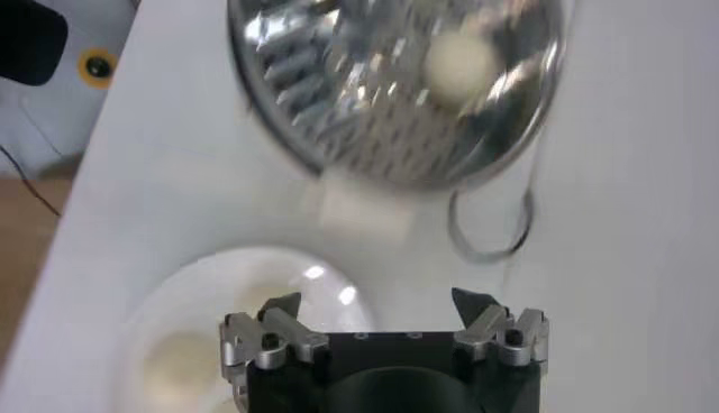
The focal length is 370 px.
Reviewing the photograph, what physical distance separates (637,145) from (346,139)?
626mm

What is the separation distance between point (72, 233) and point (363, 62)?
362mm

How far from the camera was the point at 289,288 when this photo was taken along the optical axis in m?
0.47

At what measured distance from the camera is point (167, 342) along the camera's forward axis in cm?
42.5

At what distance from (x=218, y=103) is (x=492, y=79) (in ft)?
1.03

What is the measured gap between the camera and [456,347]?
0.15 meters

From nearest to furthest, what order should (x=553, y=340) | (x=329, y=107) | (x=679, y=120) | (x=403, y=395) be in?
(x=403, y=395) → (x=329, y=107) → (x=553, y=340) → (x=679, y=120)

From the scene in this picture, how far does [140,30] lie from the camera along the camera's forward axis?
424mm

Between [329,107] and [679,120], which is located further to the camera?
[679,120]

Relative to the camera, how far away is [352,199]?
30.0 cm

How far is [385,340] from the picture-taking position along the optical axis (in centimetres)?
16.0

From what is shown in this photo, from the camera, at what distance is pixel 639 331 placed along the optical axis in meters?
0.69

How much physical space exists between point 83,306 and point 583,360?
2.474 ft

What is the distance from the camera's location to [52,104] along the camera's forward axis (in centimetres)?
79.5

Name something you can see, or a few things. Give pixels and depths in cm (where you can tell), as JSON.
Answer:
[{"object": "power cable", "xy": [27, 183]}, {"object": "steamer", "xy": [371, 113], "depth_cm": 35.8}, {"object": "plate", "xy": [192, 304], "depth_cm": 43.0}]

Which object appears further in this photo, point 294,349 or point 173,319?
point 173,319

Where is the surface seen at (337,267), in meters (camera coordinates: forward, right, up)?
(0.497, -0.033, -0.073)

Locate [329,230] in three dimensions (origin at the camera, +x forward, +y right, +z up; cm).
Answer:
(49.4, -4.3, -2.3)
